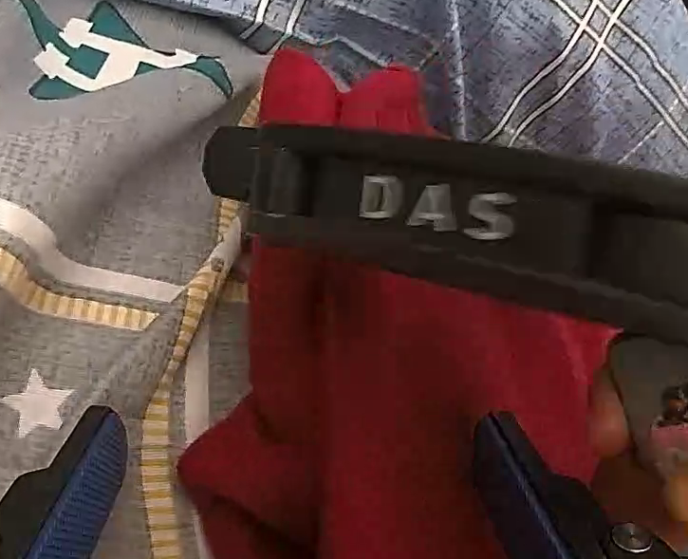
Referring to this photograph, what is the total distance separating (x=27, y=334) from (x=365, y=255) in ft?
0.27

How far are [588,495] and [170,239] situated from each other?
0.384ft

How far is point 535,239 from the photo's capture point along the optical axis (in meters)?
0.07

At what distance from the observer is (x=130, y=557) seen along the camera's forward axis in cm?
10.3

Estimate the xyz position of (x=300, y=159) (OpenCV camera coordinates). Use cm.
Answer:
(-0.6, -1.7, 8.0)

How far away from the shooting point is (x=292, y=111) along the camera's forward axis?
0.17m

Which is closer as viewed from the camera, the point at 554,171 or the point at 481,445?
the point at 554,171

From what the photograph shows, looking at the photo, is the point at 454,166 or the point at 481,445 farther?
the point at 481,445

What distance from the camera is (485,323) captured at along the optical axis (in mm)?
141

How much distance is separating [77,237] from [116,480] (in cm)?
5.9

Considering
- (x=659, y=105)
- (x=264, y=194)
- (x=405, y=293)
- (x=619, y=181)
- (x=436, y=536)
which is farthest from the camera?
(x=659, y=105)

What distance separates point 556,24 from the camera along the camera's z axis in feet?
0.80

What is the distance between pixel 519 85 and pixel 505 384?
0.610ft

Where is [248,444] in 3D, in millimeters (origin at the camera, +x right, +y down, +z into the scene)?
(-20, 35, 119)

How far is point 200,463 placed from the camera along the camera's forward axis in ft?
0.38

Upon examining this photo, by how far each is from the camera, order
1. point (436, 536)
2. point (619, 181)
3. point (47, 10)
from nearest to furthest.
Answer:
point (619, 181)
point (436, 536)
point (47, 10)

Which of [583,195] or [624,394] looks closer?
[583,195]

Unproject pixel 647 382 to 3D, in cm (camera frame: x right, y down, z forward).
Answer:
(5.3, 1.8, 9.1)

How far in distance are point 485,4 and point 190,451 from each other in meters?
0.22

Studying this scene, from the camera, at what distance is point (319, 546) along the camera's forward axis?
4.09 inches

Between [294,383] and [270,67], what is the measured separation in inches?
4.40

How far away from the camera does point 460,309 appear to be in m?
0.14

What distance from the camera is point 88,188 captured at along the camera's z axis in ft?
0.42
